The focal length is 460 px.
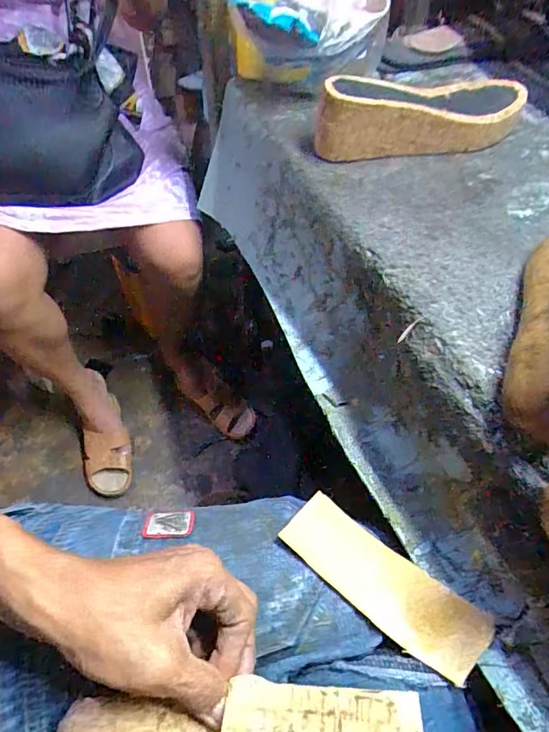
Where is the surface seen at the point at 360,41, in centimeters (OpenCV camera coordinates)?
(8.9, -33.7, 47.4)

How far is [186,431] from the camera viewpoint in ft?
3.38

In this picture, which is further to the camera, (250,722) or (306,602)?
(306,602)

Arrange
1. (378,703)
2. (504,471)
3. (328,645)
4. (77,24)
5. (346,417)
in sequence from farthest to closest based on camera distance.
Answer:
(77,24) > (346,417) > (328,645) > (504,471) > (378,703)

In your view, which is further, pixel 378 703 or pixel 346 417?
pixel 346 417

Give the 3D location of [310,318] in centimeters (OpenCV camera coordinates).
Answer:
(3.8, -5.1, 48.6)

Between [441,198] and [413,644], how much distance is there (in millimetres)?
369

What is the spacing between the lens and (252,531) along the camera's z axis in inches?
14.34

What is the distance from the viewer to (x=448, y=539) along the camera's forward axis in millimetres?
354

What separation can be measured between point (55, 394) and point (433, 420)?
1.00 metres

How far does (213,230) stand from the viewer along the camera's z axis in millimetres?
930

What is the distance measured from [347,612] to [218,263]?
2.664 feet

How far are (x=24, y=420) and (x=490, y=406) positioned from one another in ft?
3.50

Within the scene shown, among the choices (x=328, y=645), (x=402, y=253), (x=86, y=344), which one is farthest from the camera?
(x=86, y=344)

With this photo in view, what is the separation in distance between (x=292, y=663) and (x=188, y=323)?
0.94 m

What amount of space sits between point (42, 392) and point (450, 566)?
1.05 meters

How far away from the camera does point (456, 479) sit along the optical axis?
1.091ft

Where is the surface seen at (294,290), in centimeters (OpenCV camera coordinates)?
(2.2, -8.4, 50.5)

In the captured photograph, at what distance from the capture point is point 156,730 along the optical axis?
0.26m

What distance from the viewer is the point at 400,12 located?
0.61m

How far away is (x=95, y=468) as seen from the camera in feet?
3.09

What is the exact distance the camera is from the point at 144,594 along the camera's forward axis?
0.26 m

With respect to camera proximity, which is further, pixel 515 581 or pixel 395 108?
pixel 395 108
